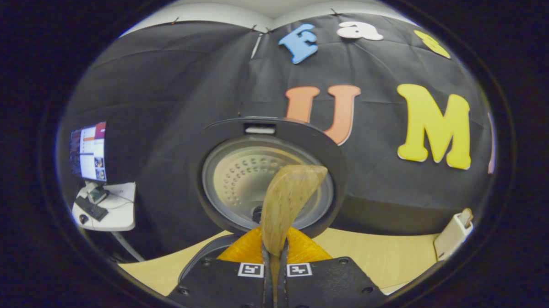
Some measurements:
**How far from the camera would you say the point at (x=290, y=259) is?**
roughly 71 millimeters

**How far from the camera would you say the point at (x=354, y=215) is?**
roughly 475 millimeters

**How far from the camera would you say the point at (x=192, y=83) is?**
roughly 630 millimeters

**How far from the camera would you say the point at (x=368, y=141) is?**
roughly 446 millimeters

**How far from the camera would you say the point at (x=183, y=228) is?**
roughly 656 millimeters

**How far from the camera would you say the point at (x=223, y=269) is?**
roughly 52 millimeters

